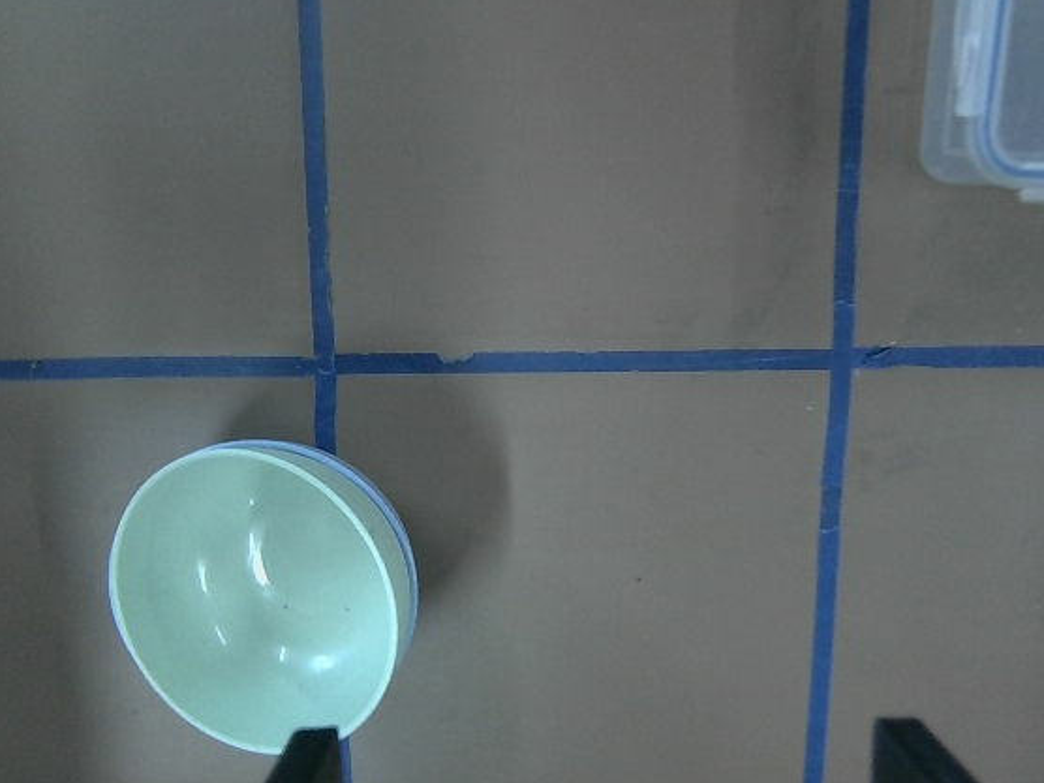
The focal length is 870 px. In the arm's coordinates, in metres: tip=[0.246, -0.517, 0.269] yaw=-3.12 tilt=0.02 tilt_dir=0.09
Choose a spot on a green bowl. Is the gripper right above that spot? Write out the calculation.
Green bowl: pixel (263, 569)
Going straight down, the gripper lands at: (572, 483)
Gap right in the picture ≈ -0.155 m
Gap up in the picture ≈ -0.041 m
Picture right, in the arm's axes = (cos(yaw), sin(yaw)) = (cos(-3.12), sin(-3.12)) = (-1.000, -0.022)
Picture up, in the arm's axes = (-sin(yaw), cos(yaw)) = (0.022, -1.000)
Move = gap right × picture right + gap up × picture up = -0.155 × (-1.000, -0.022) + (-0.041) × (0.022, -1.000) = (0.154, 0.044) m
Goal = tip + move = (0.246, -0.517) + (0.154, 0.044) = (0.400, -0.473) m
Distance to move = √(0.154² + 0.044²) = 0.160 m
Lined up (within 0.02 m)? 0.160 ≥ 0.02, so no
